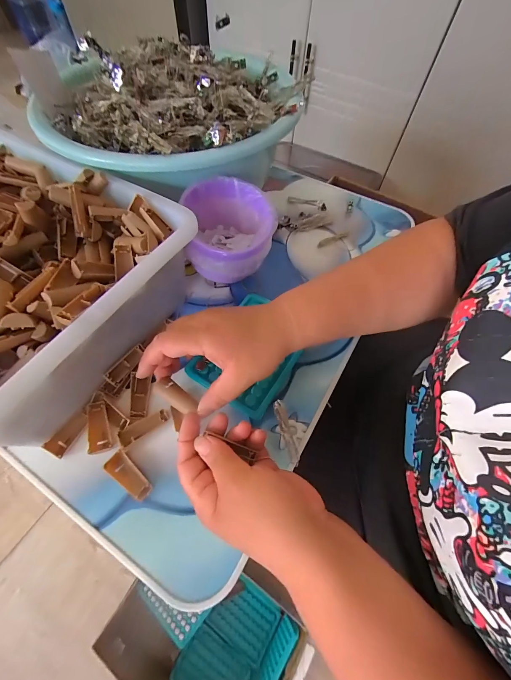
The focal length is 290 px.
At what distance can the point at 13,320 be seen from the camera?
0.738 ft

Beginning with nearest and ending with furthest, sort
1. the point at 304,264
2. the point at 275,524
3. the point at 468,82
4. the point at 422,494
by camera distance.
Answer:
the point at 275,524, the point at 422,494, the point at 304,264, the point at 468,82

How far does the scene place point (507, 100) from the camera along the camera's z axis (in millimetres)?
854

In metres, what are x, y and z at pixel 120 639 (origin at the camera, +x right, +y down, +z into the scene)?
(-0.242, 0.538, 0.516)

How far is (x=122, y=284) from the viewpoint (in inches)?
9.77

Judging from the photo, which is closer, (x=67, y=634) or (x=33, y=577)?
(x=67, y=634)

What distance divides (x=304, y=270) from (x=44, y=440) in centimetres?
36.6

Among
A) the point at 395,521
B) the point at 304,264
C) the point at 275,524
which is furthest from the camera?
the point at 304,264

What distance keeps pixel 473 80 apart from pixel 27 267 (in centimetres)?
116.7

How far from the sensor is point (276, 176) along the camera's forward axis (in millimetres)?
533

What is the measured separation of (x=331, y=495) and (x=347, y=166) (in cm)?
118.8

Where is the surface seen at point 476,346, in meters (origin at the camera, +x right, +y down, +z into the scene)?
(0.160, 0.005, 0.207)

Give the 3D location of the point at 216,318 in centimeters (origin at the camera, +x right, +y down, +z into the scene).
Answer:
(-3.3, -1.8, 24.1)

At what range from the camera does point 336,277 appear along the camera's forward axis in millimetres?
277

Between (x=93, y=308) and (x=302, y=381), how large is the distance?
8.65 inches

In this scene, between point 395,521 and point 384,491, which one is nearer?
point 395,521

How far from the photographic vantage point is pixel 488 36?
69.0 centimetres

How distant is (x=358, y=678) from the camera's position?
0.511ft

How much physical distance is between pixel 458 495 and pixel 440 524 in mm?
29

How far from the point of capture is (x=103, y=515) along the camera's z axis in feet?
0.847

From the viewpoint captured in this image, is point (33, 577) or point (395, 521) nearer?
point (395, 521)

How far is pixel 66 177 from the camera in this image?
355mm

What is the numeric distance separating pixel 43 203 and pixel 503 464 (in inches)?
18.72
